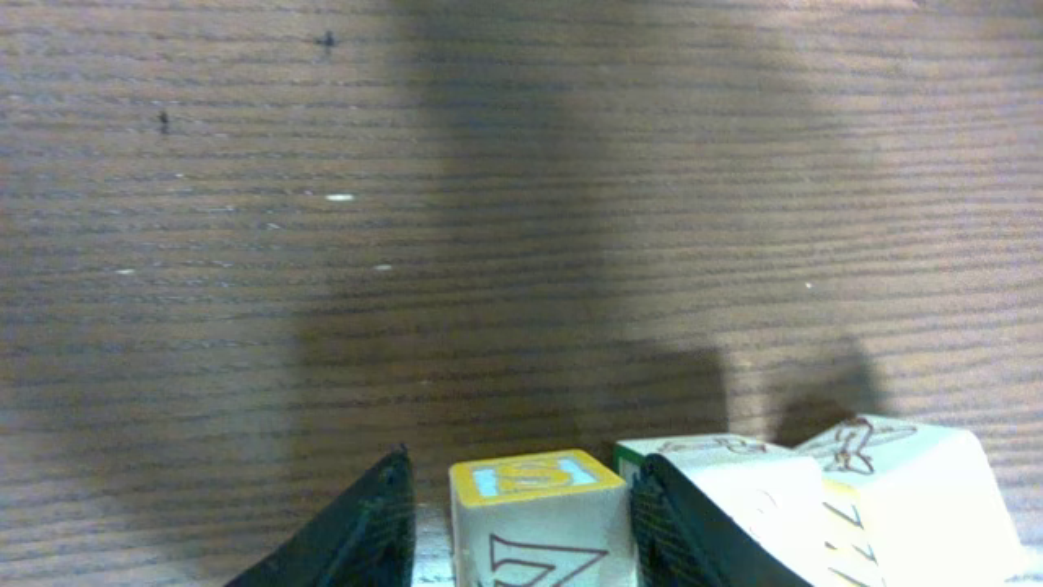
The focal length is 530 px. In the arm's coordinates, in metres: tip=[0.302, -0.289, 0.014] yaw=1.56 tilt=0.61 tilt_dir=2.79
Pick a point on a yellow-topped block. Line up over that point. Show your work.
Yellow-topped block: at (538, 509)
Going straight down, the gripper lands at: (520, 481)
Error right in the picture ≈ -0.001 m
Error up in the picture ≈ -0.001 m
Picture right, in the arm's axes = (cos(yaw), sin(yaw)) = (cos(1.56), sin(1.56)) = (0.011, 1.000)
Picture up, in the arm's axes = (-sin(yaw), cos(yaw)) = (-1.000, 0.011)
Move = error right × picture right + error up × picture up = -0.001 × (0.011, 1.000) + (-0.001) × (-1.000, 0.011) = (0.001, -0.001) m
Target = tip + move = (0.302, -0.289) + (0.001, -0.001) = (0.303, -0.290) m
Length of the move = √(0.001² + (-0.001)²) = 0.001 m
Lined up before moving (within 0.02 m)? 0.001 < 0.02, so yes
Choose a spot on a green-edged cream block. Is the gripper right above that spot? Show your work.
Green-edged cream block: at (716, 480)
Going straight down, the gripper lands at: (520, 481)
Error right in the picture ≈ 0.034 m
Error up in the picture ≈ 0.000 m
Picture right, in the arm's axes = (cos(yaw), sin(yaw)) = (cos(1.56), sin(1.56)) = (0.011, 1.000)
Picture up, in the arm's axes = (-sin(yaw), cos(yaw)) = (-1.000, 0.011)
Move = error right × picture right + error up × picture up = 0.034 × (0.011, 1.000) + 0.000 × (-1.000, 0.011) = (0.000, 0.034) m
Target = tip + move = (0.302, -0.289) + (0.000, 0.034) = (0.302, -0.255) m
Length of the move = √(0.000² + 0.034²) = 0.034 m
Lined up (within 0.02 m)? 0.034 ≥ 0.02, so no
